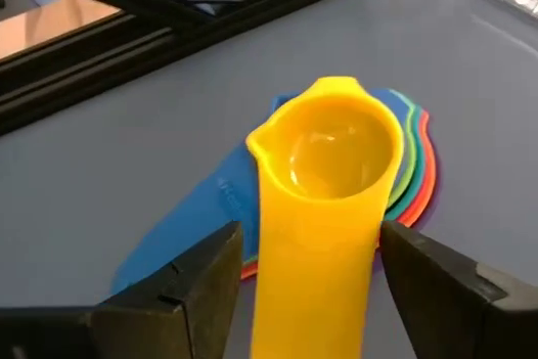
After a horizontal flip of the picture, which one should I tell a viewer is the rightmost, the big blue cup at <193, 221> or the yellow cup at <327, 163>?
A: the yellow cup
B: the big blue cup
B
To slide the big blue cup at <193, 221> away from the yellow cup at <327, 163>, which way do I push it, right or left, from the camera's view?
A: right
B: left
B
